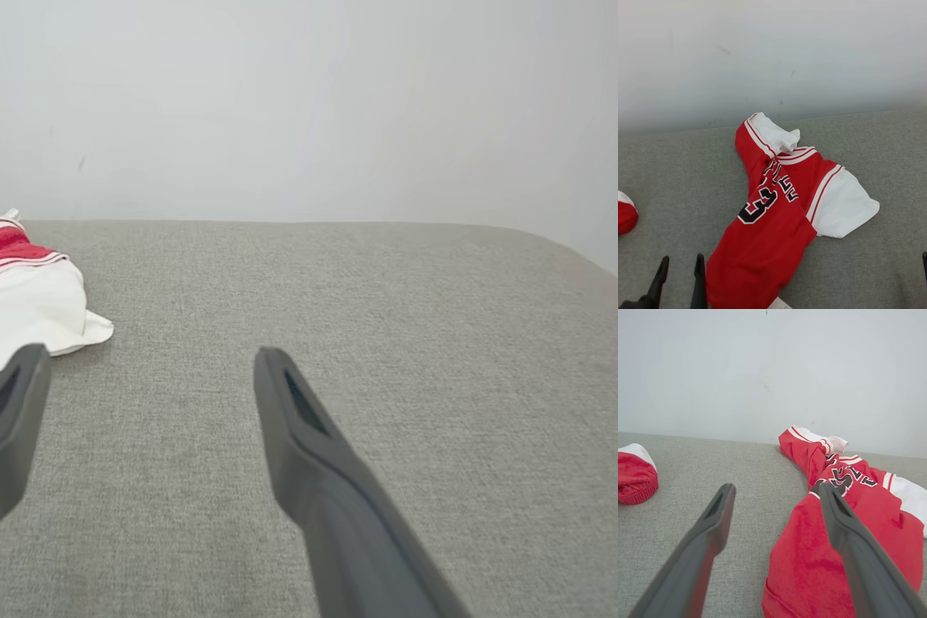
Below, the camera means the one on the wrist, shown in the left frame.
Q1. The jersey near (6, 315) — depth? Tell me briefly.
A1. 8.5 in from the camera.

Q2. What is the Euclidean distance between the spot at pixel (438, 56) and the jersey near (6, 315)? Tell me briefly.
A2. Around 21.6 in, point to point.

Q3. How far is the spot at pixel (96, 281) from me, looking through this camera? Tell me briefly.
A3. Approximately 11.8 in.

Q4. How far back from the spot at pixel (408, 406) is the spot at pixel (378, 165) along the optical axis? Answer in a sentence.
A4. The spot at pixel (378, 165) is farther by 15.5 in.

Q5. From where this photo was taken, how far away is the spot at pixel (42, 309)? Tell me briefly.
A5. About 8.8 in.

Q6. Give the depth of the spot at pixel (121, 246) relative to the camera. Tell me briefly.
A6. Close to 14.0 in.

